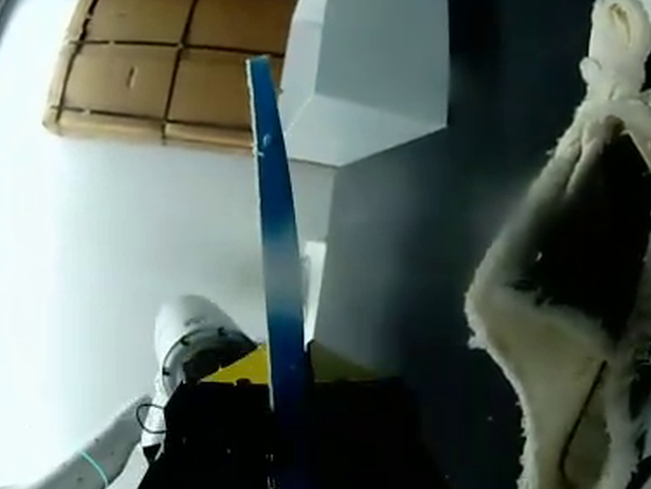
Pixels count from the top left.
I'm trying to figure out how much farther back the spot at pixel 201,254 is than the spot at pixel 524,408. Any idea?
around 134.8 cm

Estimate depth: the spot at pixel 410,249.
around 40.1 cm

the spot at pixel 185,21 or the spot at pixel 449,424 nearer to camera
the spot at pixel 449,424

In this photo, does the spot at pixel 460,69 lie less than 16 cm from the point the shot was taken from?
no

What's the depth to the spot at pixel 239,80?
around 134.7 cm

How far are the spot at pixel 201,254 and the spot at pixel 185,21 from each other?
around 103.4 cm

Not the pixel distance, the real one: how far is the spot at pixel 524,408 from the spot at pixel 410,249?
around 27.6 cm

